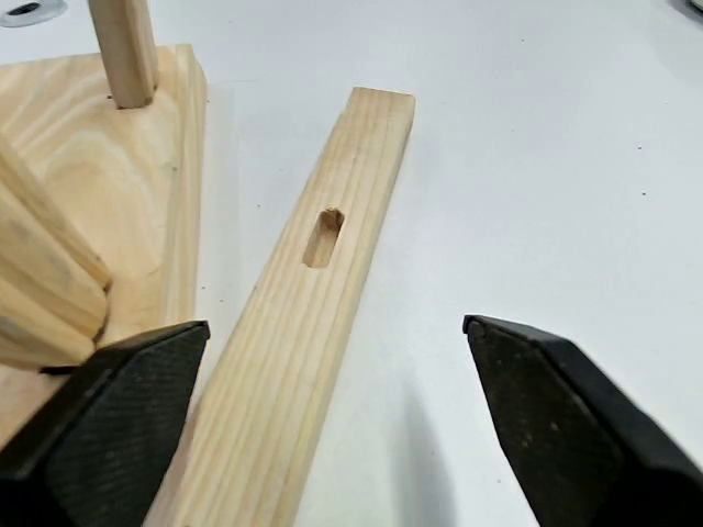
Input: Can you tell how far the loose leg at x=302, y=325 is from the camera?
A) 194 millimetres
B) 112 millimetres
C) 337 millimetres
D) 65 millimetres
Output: B) 112 millimetres
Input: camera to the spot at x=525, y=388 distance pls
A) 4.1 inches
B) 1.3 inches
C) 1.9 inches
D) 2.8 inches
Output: D) 2.8 inches
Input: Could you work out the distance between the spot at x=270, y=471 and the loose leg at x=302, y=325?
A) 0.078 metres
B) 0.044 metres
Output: B) 0.044 metres
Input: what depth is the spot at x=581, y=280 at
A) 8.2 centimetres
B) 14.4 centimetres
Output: B) 14.4 centimetres
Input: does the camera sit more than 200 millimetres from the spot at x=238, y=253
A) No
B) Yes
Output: A) No
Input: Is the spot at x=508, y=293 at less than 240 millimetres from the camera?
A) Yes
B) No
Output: A) Yes
